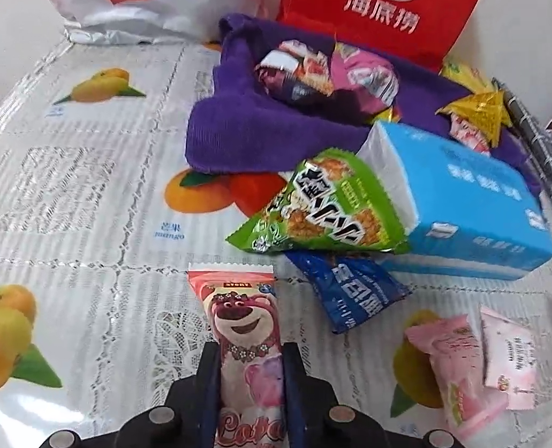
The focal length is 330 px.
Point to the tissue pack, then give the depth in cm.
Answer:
(464, 203), 16.9 cm

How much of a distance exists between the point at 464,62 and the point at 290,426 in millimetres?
589

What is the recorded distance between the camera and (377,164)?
200 mm

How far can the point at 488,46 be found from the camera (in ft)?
1.487

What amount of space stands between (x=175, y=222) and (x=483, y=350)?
217 mm

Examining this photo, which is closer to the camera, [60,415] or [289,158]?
[60,415]

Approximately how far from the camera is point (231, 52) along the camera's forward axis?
26.6 centimetres

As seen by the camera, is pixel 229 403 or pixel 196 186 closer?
pixel 229 403

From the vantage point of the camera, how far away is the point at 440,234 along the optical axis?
162 mm

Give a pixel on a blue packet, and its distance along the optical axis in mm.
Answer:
[349,291], 161 mm

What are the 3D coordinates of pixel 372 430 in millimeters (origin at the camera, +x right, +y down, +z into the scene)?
(24, 47, 64)

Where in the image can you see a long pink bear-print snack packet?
[247, 379]

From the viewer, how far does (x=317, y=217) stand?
0.157 meters

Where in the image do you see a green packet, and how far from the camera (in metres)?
[325,208], 0.156 metres

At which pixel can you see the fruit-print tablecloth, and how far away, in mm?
(68, 219), 169 mm

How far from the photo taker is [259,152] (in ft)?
0.697

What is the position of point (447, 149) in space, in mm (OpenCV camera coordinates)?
(116, -53, 197)

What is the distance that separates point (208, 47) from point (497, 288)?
0.375 m

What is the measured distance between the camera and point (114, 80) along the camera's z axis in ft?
0.876

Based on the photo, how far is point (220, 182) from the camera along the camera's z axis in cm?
21.1

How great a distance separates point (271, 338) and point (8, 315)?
13.6 centimetres

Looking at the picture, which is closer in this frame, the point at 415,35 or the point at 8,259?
the point at 8,259
